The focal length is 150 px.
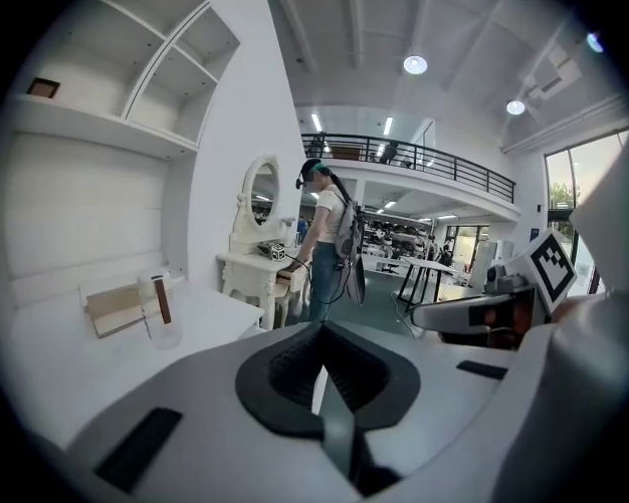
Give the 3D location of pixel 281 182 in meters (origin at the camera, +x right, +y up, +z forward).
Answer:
(-0.340, 0.721, 1.479)

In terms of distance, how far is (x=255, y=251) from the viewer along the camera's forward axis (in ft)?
3.44

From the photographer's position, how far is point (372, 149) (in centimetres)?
315.8

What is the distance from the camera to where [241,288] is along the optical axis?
0.90 m

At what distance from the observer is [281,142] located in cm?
129.3

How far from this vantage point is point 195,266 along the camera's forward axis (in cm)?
72.5

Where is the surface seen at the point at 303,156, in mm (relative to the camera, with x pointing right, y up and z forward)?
(-147, 1320, 1892)

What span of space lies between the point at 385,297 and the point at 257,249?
2.20m

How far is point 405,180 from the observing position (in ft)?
10.15

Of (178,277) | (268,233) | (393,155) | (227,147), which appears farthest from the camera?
(393,155)

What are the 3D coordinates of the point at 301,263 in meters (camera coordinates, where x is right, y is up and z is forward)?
(-0.086, -0.083, 1.039)

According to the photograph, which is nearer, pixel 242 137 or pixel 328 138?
pixel 242 137

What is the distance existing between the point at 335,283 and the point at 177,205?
105.8 centimetres

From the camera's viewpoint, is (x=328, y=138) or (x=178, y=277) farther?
(x=328, y=138)

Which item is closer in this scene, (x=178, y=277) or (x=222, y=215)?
(x=178, y=277)

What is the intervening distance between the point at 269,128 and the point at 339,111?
3.72 metres

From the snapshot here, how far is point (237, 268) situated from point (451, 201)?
196.35 inches

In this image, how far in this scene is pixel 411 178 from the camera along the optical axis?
120.32 inches

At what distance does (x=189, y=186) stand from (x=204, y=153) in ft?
1.17

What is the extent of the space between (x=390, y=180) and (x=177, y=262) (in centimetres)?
392.8

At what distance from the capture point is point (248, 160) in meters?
0.95

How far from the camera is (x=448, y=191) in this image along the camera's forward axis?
9.599 ft

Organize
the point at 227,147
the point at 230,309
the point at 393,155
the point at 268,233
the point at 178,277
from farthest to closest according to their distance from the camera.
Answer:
1. the point at 393,155
2. the point at 268,233
3. the point at 227,147
4. the point at 178,277
5. the point at 230,309
